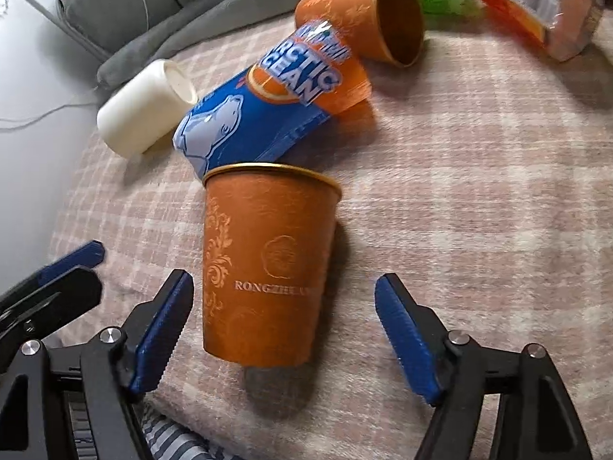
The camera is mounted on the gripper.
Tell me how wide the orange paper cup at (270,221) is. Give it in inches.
approximately 2.2 in
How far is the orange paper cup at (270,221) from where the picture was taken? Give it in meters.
approximately 0.118 m
